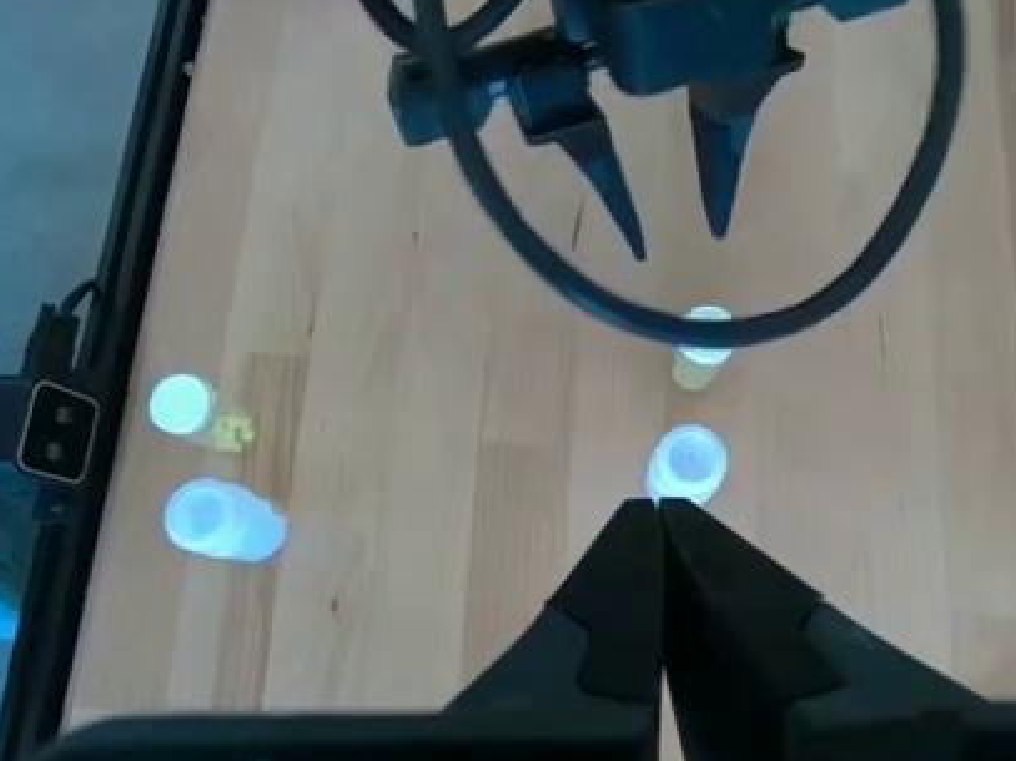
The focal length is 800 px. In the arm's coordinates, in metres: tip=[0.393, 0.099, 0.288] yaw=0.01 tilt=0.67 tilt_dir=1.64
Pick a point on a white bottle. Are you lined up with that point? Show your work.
White bottle: at (687, 465)
Where the gripper would land, going straight down: (638, 614)
Offset right in the picture ≈ 0.022 m
Offset up in the picture ≈ 0.061 m
Picture right, in the arm's axes = (cos(yaw), sin(yaw)) = (cos(0.01), sin(0.01)) = (1.000, 0.010)
Picture up, in the arm's axes = (-sin(yaw), cos(yaw)) = (-0.010, 1.000)
Move = offset right · picture right + offset up · picture up = 0.022 · (1.000, 0.010) + 0.061 · (-0.010, 1.000) = (0.021, 0.061) m
New position = tip + move = (0.393, 0.099) + (0.021, 0.061) = (0.414, 0.160) m
Distance to move = √(0.021² + 0.061²) = 0.065 m
Lined up (within 0.02 m)? 0.065 ≥ 0.02, so no
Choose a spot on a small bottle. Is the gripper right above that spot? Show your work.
Small bottle: at (223, 522)
Where the gripper would land, going straight down: (638, 614)
Offset right in the picture ≈ -0.181 m
Offset up in the picture ≈ 0.036 m
Picture right, in the arm's axes = (cos(yaw), sin(yaw)) = (cos(0.01), sin(0.01)) = (1.000, 0.010)
Picture up, in the arm's axes = (-sin(yaw), cos(yaw)) = (-0.010, 1.000)
Move = offset right · picture right + offset up · picture up = -0.181 · (1.000, 0.010) + 0.036 · (-0.010, 1.000) = (-0.181, 0.034) m
New position = tip + move = (0.393, 0.099) + (-0.181, 0.034) = (0.212, 0.133) m
Distance to move = √((-0.181)² + 0.034²) = 0.184 m
Lined up (within 0.02 m)? 0.184 ≥ 0.02, so no
